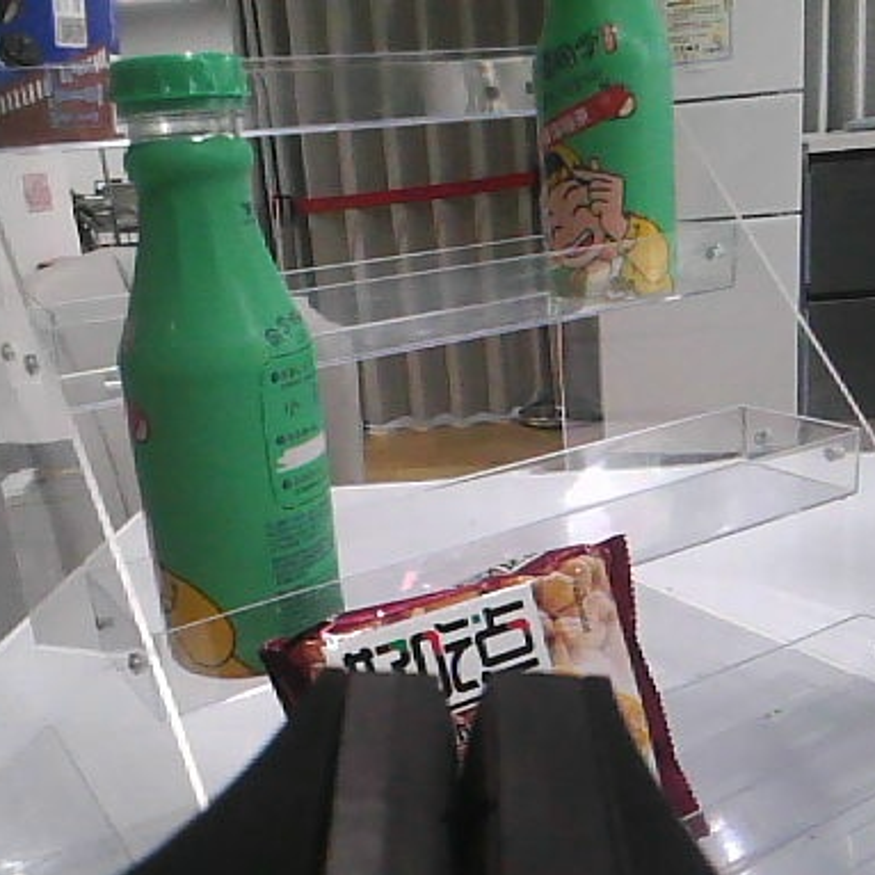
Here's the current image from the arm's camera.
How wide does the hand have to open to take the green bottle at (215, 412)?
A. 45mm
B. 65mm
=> B
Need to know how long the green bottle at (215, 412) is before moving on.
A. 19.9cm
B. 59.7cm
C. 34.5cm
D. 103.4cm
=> A
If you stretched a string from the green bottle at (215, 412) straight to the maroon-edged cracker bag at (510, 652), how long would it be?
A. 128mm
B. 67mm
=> A
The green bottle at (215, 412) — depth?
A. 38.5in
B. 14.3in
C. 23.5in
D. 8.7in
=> B
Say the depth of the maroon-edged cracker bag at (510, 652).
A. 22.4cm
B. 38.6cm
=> B
